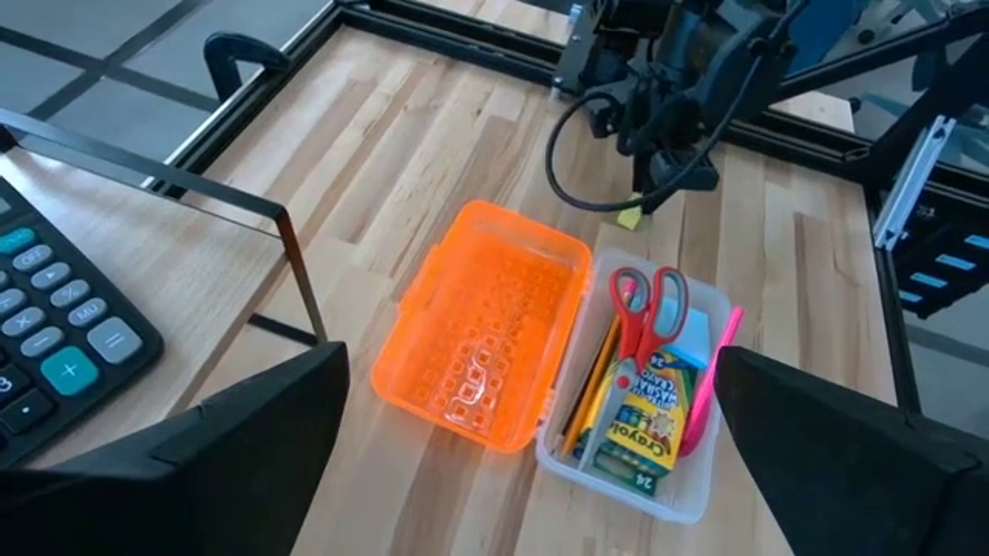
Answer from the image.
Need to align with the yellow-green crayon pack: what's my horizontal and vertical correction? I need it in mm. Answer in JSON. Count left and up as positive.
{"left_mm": -100, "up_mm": -197}
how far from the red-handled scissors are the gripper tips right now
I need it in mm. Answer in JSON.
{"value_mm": 338}
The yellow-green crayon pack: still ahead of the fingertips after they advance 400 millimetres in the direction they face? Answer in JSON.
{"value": false}
